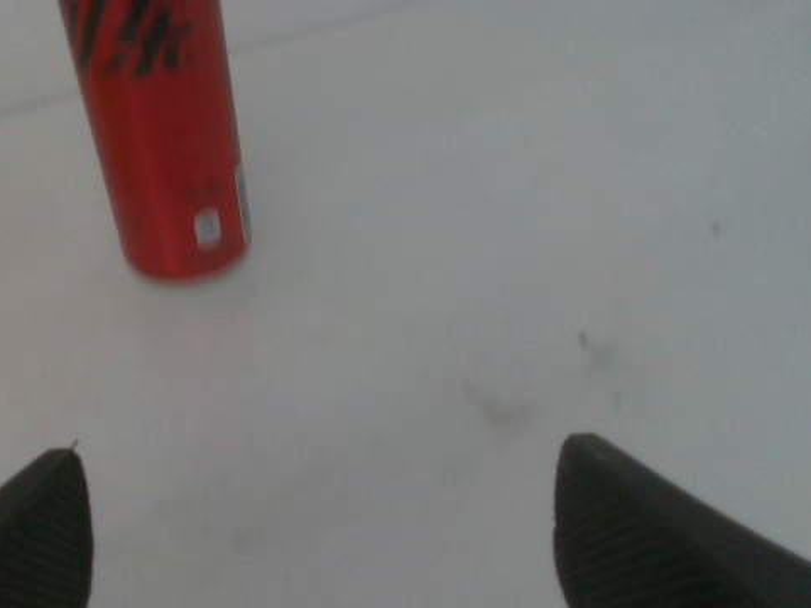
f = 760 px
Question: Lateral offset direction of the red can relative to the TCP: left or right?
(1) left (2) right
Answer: (1)

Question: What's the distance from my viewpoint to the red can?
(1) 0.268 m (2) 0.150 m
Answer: (1)

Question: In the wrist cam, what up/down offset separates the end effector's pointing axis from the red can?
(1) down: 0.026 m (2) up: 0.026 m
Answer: (2)

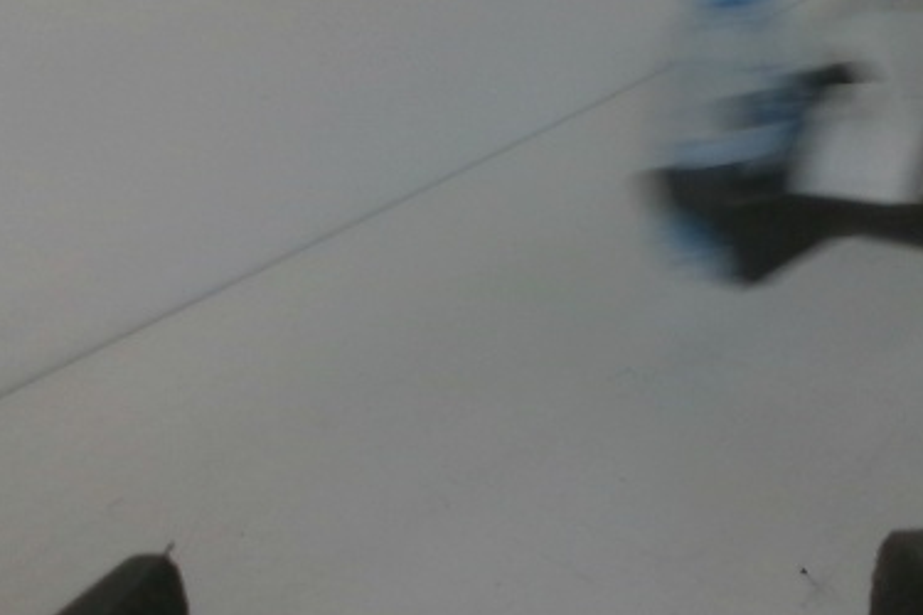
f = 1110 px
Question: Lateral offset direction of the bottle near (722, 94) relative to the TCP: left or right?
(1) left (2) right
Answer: (2)

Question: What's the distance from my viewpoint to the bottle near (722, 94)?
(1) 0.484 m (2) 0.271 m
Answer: (1)

